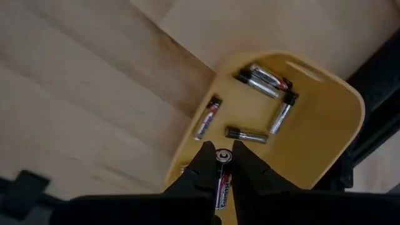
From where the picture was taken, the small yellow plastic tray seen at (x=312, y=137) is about 16.8 cm away.
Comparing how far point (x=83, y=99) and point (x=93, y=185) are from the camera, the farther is point (x=93, y=185).
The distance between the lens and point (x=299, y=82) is 17.9 cm.
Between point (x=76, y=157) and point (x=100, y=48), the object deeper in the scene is point (x=76, y=157).
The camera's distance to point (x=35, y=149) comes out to 18.1 cm.
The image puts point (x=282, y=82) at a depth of 17.9 cm.
